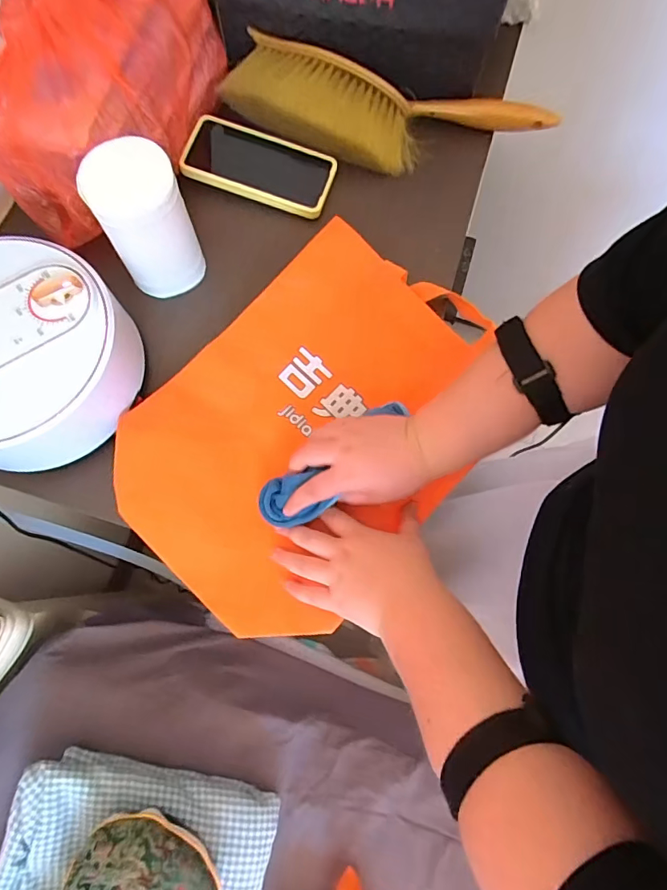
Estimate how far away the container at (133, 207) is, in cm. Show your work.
Edge pixels: (102, 143), (194, 288)
Real size across the view ~ 16.9 cm
Size in pixels = sqrt((194 - 102)**2 + (288 - 143)**2) = 172 px
Focal length ~ 470 px
Distance from the camera = focal length * real size / size in pixels = 470 * 16.9 / 172 = 46.2 cm
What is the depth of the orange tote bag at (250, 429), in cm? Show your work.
Edge pixels: (396, 264), (186, 588)
Real size across the view ~ 37.0 cm
Size in pixels = sqrt((396 - 186)**2 + (588 - 264)**2) = 386 px
Distance from the camera = focal length * real size / size in pixels = 470 * 37.0 / 386 = 45.1 cm
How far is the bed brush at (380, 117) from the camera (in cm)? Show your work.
Edge pixels: (248, 35), (560, 119)
Real size across the view ~ 37.4 cm
Size in pixels = sqrt((560 - 248)**2 + (119 - 35)**2) = 323 px
Distance from the camera = focal length * real size / size in pixels = 470 * 37.4 / 323 = 54.4 cm
